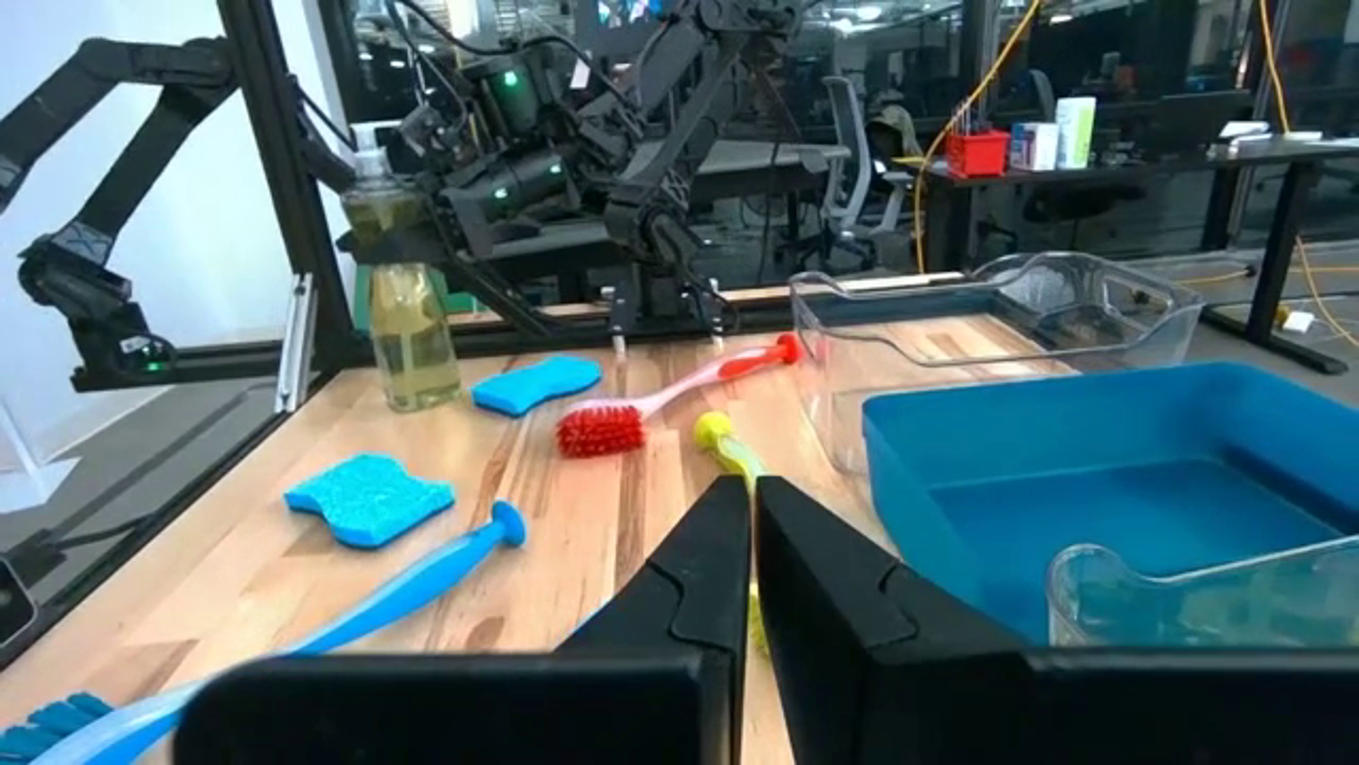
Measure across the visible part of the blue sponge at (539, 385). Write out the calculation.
Actual span ≈ 12.0 cm
Endpoints: (479, 405), (598, 366)
Span in pixels = √((598 - 479)² + (405 - 366)²) = 125 px
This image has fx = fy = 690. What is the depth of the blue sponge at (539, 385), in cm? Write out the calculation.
Distance = focal length · actual span / span in pixels = 690 · 12.0 / 125 = 66.2 cm
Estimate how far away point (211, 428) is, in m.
0.625
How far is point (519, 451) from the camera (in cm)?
54.4
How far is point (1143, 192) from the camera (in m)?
3.255
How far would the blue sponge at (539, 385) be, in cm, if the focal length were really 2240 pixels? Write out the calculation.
Distance = focal length · actual span / span in pixels = 2240 · 12.0 / 125 = 215.0 cm
